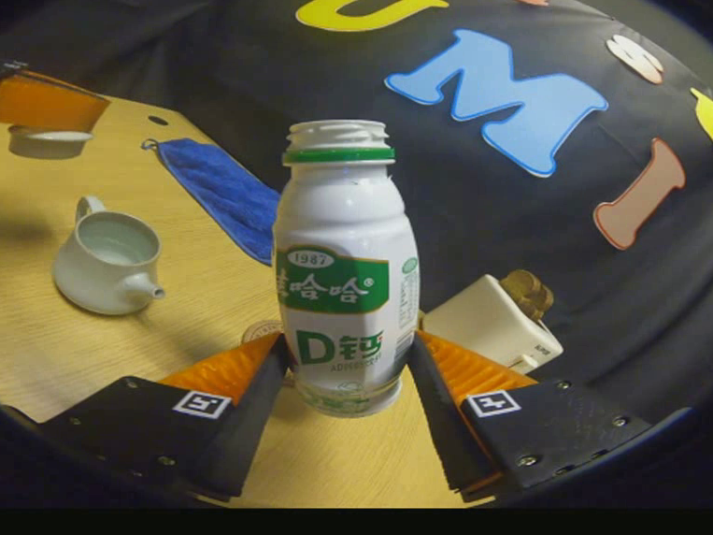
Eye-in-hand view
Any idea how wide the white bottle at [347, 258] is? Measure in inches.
around 2.2 inches
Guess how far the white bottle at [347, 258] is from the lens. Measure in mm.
around 94 millimeters
